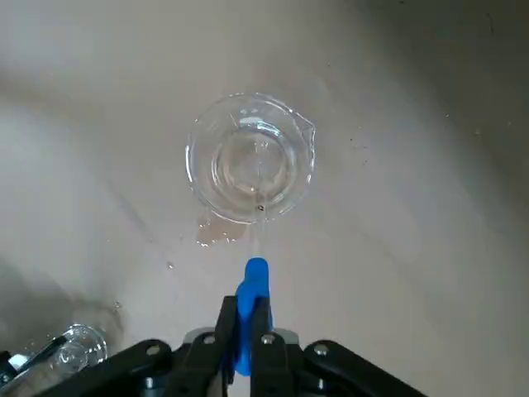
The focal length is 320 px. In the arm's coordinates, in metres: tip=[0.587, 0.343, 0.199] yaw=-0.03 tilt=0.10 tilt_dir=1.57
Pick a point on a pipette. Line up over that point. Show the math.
Pipette: pixel (259, 236)
Where the gripper would land: (259, 247)
Error right in the picture ~ 0.001 m
Error up in the picture ~ 0.012 m
Picture right, in the arm's axes = (cos(yaw), sin(yaw)) = (cos(-0.03), sin(-0.03)) = (1.000, -0.030)
Picture up, in the arm's axes = (-sin(yaw), cos(yaw)) = (0.030, 1.000)
Move = error right * picture right + error up * picture up = 0.001 * (1.000, -0.030) + 0.012 * (0.030, 1.000) = (0.001, 0.012) m
Target = tip + move = (0.587, 0.343) + (0.001, 0.012) = (0.588, 0.355) m
Distance to move = sqrt(0.001**2 + 0.012**2) = 0.012 m
Lined up already (within 0.02 m)? 0.012 < 0.02, so yes
